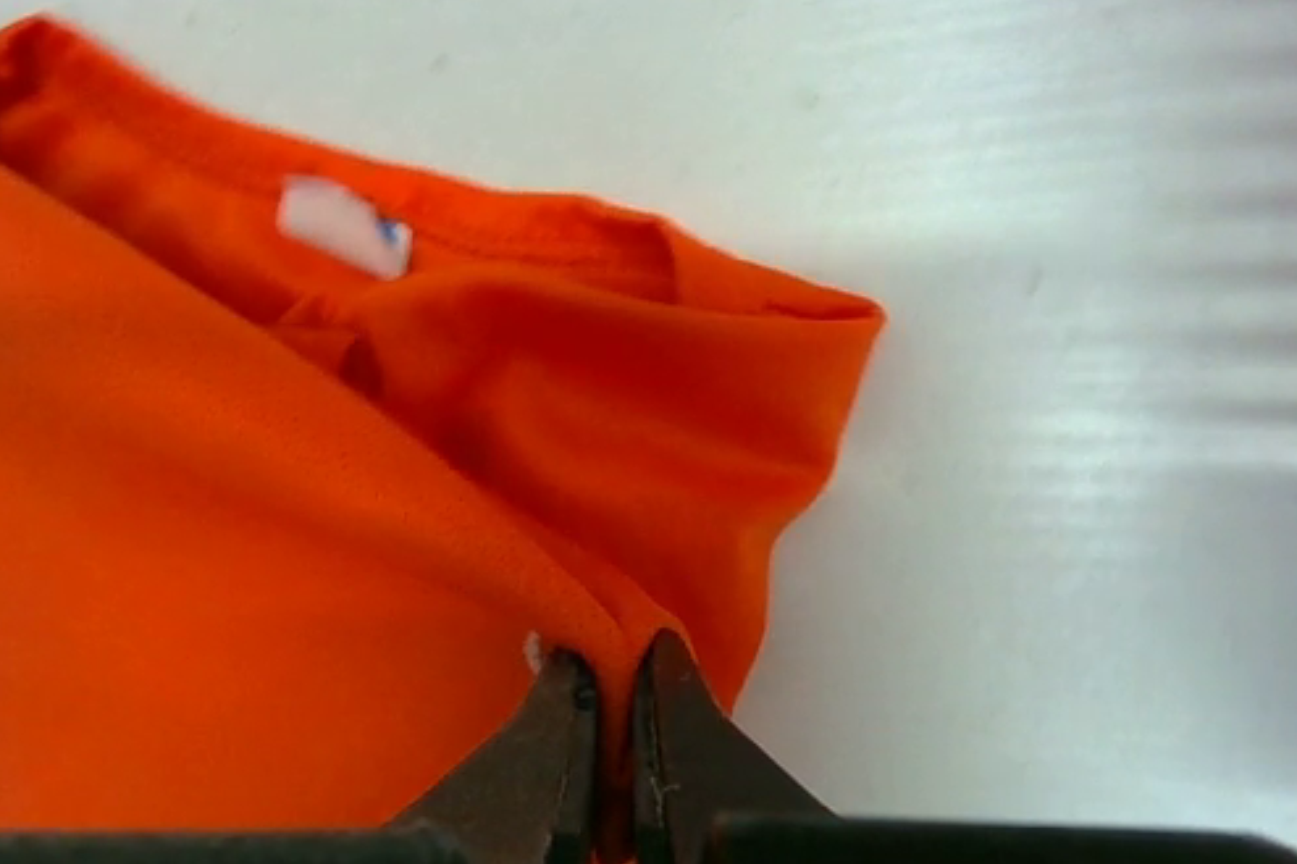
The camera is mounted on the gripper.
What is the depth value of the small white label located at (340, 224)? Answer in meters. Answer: 0.194 meters
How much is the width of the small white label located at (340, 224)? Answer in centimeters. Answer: 1.2 centimeters
